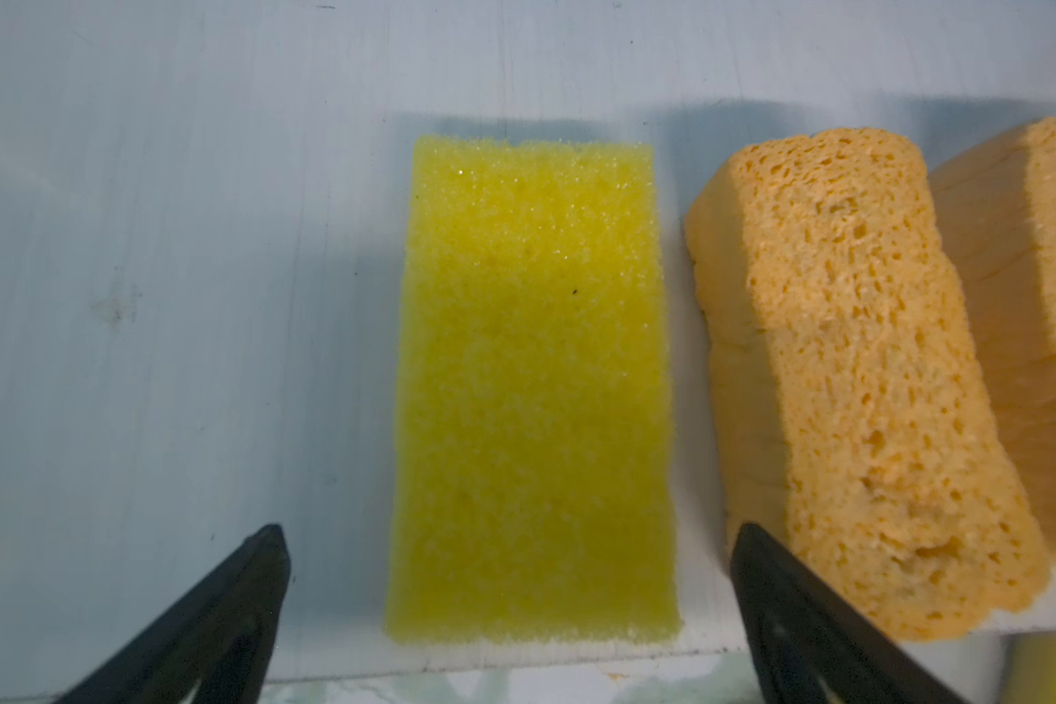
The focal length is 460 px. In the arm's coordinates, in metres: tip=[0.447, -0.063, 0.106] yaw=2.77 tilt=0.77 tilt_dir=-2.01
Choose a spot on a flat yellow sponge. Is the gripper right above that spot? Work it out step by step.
Flat yellow sponge: at (532, 387)
Spot straight below the gripper: (501, 539)
Gap right in the picture ≈ 0.007 m
Gap up in the picture ≈ 0.031 m
Picture right, in the arm's axes = (cos(yaw), sin(yaw)) = (cos(2.77), sin(2.77)) = (-0.932, 0.363)
Picture up, in the arm's axes = (-sin(yaw), cos(yaw)) = (-0.363, -0.932)
Move = gap right × picture right + gap up × picture up = 0.007 × (-0.932, 0.363) + 0.031 × (-0.363, -0.932) = (-0.018, -0.026) m
Goal = tip + move = (0.447, -0.063) + (-0.018, -0.026) = (0.429, -0.089) m
Length of the move = √((-0.018)² + (-0.026)²) = 0.032 m
Lined up (within 0.02 m)? 0.032 ≥ 0.02, so no
